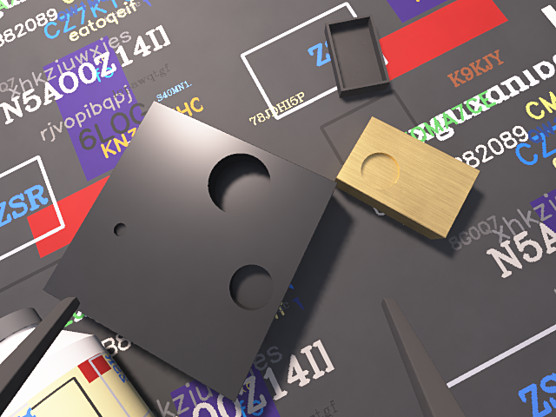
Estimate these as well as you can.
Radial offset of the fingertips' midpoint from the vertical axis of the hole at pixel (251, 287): 0.009 m
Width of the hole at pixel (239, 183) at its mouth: 0.046 m
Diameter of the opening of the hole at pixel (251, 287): 0.030 m
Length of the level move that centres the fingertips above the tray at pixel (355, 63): 0.204 m
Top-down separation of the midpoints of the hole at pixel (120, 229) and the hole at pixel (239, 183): 0.092 m
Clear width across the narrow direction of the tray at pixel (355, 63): 0.037 m
